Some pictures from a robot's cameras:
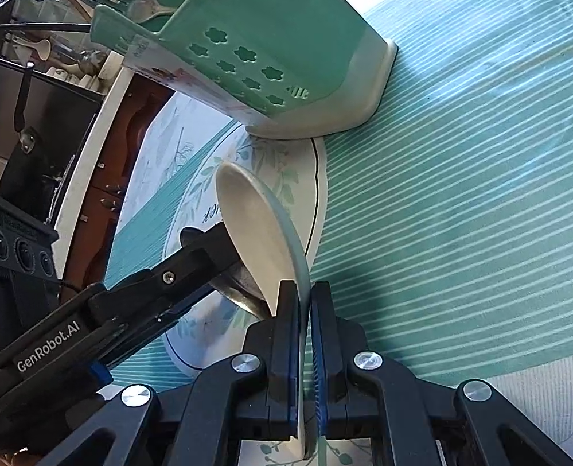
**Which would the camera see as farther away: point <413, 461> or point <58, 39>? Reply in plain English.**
The more distant is point <58, 39>.

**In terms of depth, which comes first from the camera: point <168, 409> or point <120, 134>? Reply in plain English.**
Point <168, 409>, I think.

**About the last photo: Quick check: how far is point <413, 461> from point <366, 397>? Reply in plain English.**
roughly 25mm

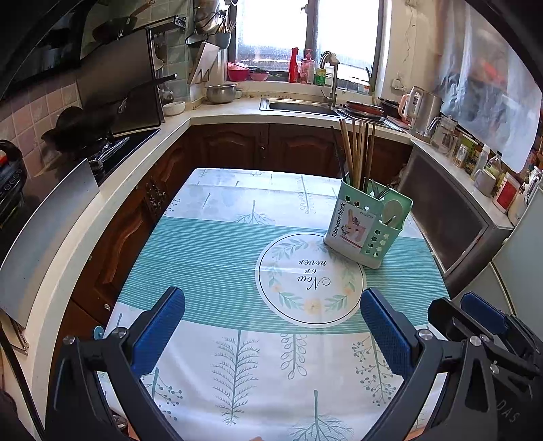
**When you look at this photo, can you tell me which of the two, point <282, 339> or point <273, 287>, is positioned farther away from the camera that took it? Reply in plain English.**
Point <273, 287> is more distant.

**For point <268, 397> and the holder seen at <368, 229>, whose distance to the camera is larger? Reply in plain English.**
The holder seen at <368, 229>.

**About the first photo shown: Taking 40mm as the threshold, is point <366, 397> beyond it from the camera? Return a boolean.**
True

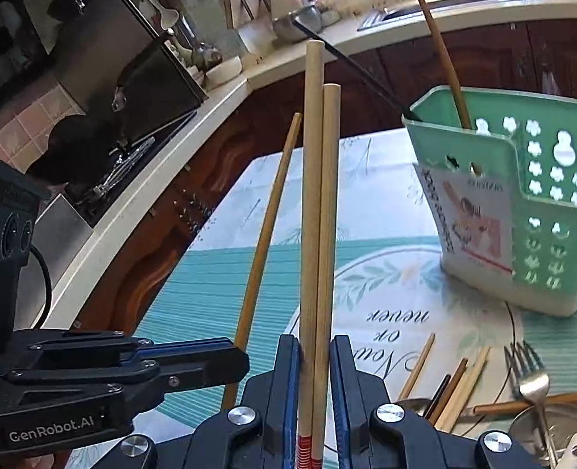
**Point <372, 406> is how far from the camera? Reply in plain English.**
About 82mm.

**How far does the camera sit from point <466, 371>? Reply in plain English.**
I'd estimate 257mm.

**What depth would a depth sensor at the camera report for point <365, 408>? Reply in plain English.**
81mm, roughly.

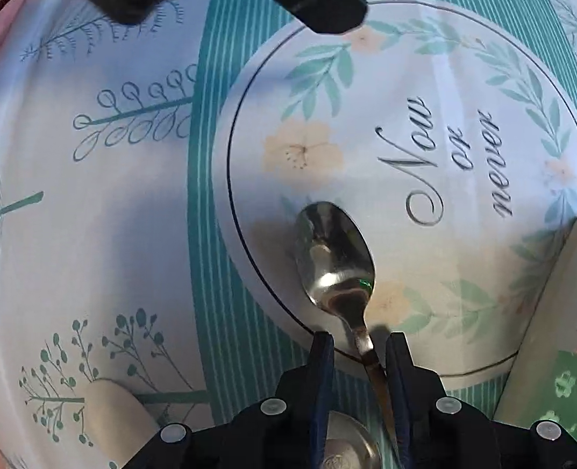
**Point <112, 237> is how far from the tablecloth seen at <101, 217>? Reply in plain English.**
I'd say 8mm.

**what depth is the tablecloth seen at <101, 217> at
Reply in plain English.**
The camera is 89mm from the tablecloth seen at <101, 217>.

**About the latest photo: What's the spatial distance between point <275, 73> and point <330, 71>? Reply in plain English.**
That's roughly 17mm.

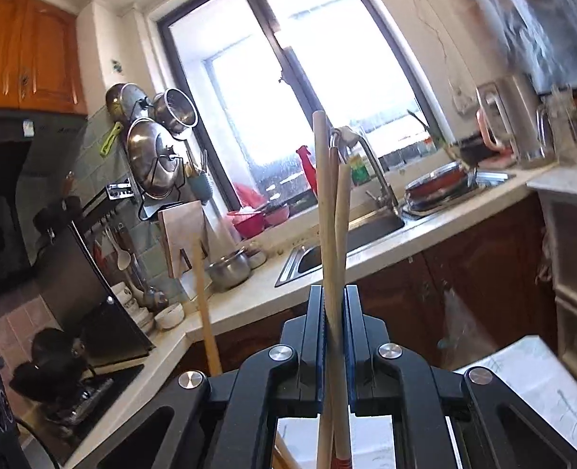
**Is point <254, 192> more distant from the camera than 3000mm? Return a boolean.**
False

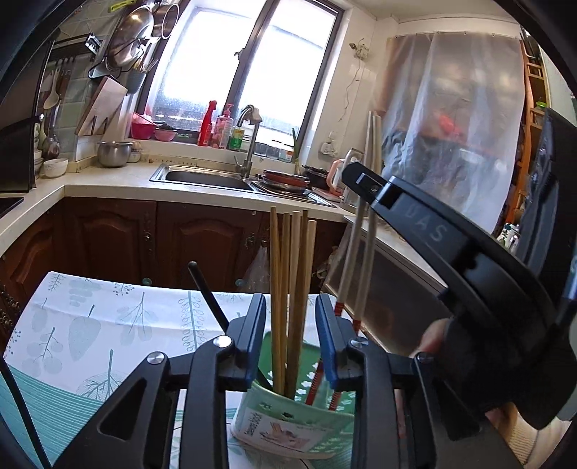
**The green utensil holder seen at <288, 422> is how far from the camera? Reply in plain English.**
126mm or so.

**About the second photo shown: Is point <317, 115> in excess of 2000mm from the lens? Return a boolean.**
False

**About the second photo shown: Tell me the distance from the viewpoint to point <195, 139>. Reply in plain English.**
Around 1062mm.

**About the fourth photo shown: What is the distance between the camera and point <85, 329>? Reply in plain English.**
It's about 87mm away.

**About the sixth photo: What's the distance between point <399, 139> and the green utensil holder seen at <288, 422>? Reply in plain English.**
Roughly 1391mm in a straight line.

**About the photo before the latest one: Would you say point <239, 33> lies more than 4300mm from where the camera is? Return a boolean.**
False

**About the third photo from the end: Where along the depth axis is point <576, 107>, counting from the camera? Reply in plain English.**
About 84mm from the camera.

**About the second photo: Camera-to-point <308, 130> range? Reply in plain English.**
It's about 1051mm away.

